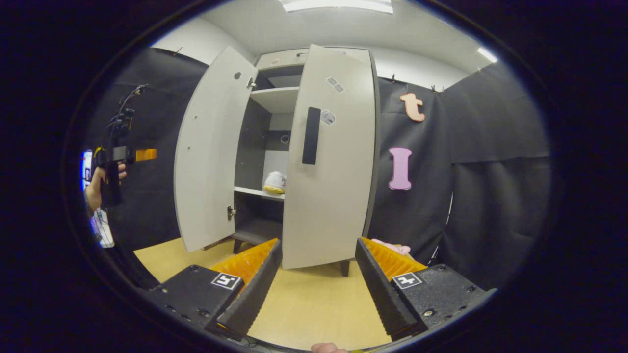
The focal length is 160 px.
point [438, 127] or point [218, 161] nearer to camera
Point [218, 161].

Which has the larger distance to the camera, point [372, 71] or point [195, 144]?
Point [372, 71].

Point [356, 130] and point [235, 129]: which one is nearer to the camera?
Point [356, 130].

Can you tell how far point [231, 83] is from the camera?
41.1 centimeters.

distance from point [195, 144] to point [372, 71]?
67.3 centimeters.

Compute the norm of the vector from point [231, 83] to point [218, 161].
33.8 centimeters.

